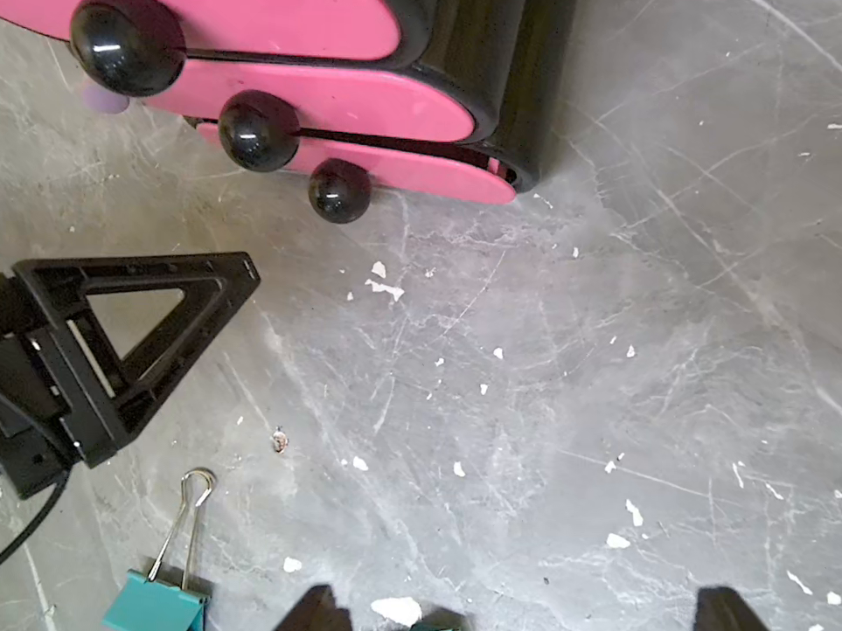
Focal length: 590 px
Seen in this image, does the gripper lie right or left of the round knob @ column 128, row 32?
A: right B: left
Answer:
A
Pick right or left: where is the blue binder clip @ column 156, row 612 relative to the gripper jaws in the photo?
A: right B: left
Answer:
B
If the gripper has to get away from the round knob, which way should it move vertically in the image, down or up?
A: up B: down
Answer:
B
